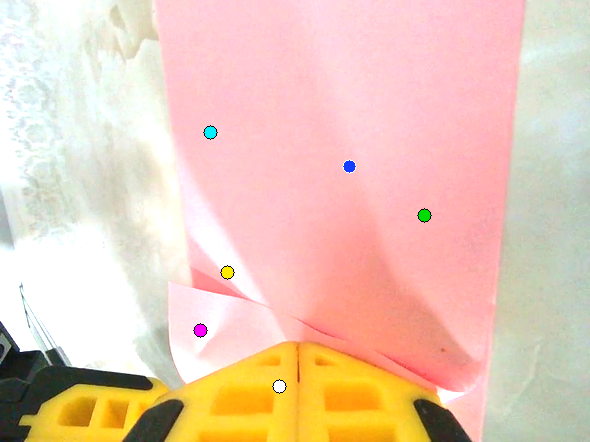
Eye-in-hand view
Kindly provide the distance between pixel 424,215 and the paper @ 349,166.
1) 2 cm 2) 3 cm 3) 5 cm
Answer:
1) 2 cm
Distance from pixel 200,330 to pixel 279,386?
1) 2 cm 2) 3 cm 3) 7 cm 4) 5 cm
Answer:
3) 7 cm
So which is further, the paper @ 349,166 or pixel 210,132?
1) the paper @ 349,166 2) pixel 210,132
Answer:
2) pixel 210,132
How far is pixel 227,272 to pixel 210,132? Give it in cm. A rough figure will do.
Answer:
4 cm
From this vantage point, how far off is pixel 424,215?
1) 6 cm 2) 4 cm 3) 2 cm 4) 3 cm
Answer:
1) 6 cm
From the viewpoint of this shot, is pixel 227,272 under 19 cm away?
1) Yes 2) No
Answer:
1) Yes
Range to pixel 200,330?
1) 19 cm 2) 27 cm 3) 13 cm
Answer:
3) 13 cm
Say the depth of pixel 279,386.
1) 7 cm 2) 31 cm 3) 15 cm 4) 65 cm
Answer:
1) 7 cm
